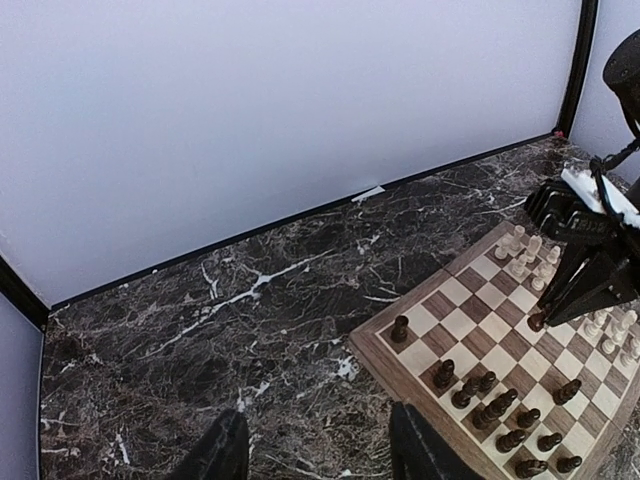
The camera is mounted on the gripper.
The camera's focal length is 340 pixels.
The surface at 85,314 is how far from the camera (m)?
around 0.426 m
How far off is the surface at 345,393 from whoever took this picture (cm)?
around 32.4 cm
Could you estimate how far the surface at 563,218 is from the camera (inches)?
around 6.0 in
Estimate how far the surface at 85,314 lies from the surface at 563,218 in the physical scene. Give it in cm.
around 55.9 cm
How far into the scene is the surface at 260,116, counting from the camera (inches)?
around 16.6 in
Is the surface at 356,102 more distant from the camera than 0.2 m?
yes
